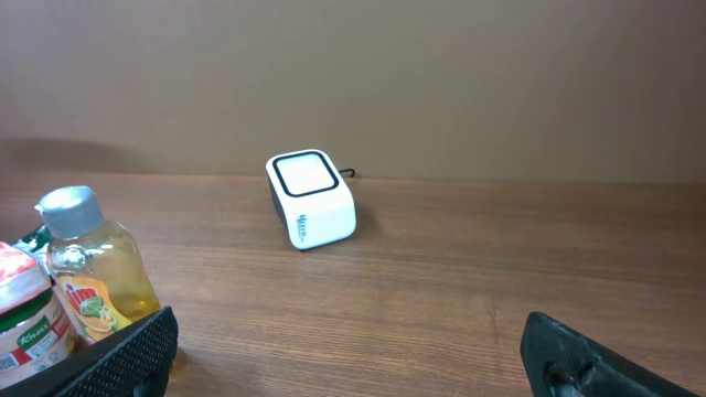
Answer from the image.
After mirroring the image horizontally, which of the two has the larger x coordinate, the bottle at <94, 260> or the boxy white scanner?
The bottle.

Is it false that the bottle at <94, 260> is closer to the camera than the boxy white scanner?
No.

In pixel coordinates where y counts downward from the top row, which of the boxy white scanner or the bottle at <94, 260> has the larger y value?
The bottle.

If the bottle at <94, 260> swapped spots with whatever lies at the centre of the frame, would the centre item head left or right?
Left.

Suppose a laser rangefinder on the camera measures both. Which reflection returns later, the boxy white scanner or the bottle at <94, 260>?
The boxy white scanner.

